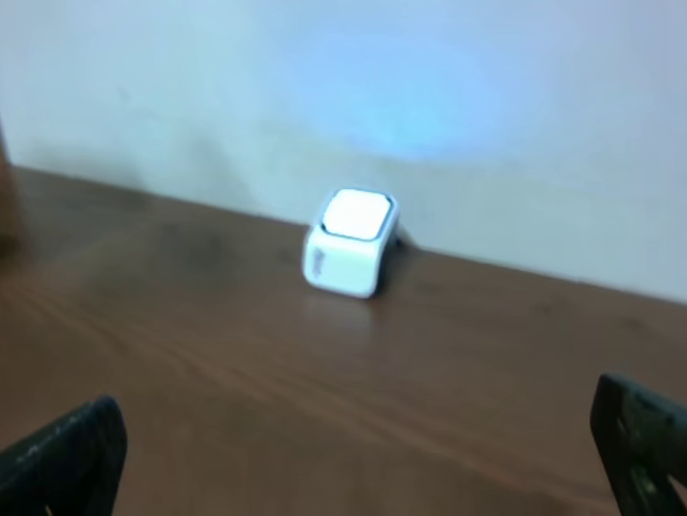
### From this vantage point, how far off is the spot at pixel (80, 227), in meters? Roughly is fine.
Approximately 0.68 meters.

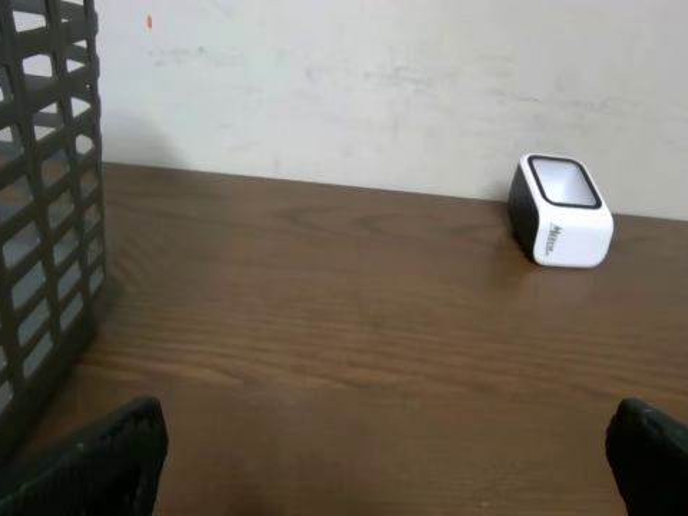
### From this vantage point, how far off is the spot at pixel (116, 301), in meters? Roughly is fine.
Approximately 0.38 meters.

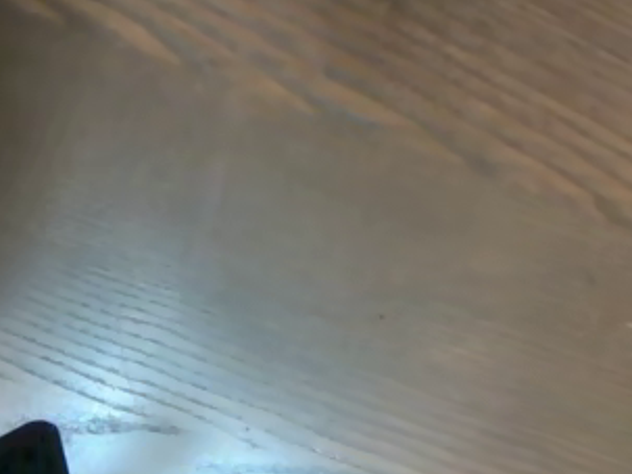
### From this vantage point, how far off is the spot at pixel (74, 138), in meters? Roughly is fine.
Approximately 0.36 meters.

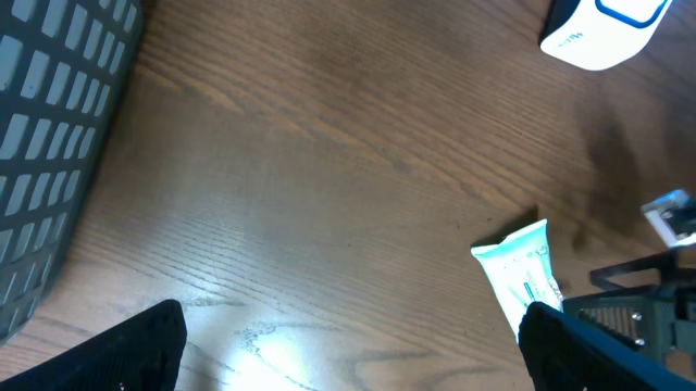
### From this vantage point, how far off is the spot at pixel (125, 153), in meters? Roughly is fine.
Approximately 0.33 meters.

